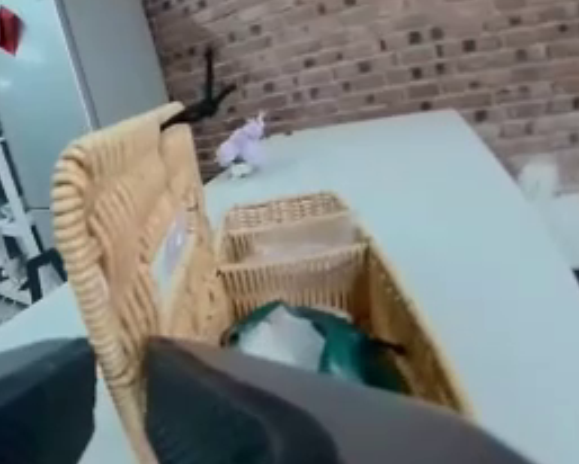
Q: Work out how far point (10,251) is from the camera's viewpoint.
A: 157.2 cm, roughly.
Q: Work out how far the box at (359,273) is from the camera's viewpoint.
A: 30.0 cm, roughly.
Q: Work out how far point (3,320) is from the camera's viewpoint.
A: 146.3 cm, roughly.
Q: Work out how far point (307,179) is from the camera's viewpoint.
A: 75.6 cm, roughly.
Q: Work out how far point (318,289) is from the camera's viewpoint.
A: 30.0 cm, roughly.
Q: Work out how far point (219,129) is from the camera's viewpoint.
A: 144.2 cm, roughly.
